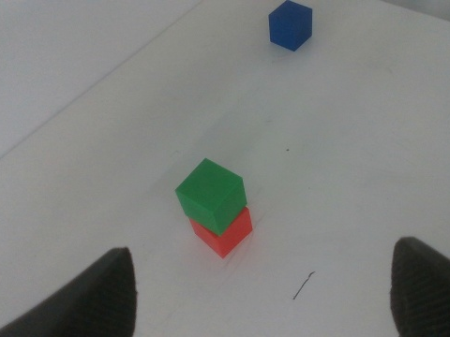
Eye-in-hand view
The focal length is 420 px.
Q1. how much further does the gripper need to advance to be level with the green cube
In inches, please. Round it.
A1. 11 inches.

